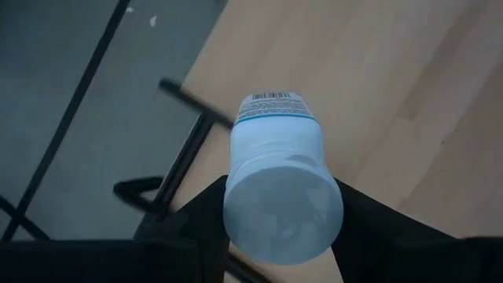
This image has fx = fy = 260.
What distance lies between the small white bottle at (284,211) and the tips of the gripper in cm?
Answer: 3.2 cm.
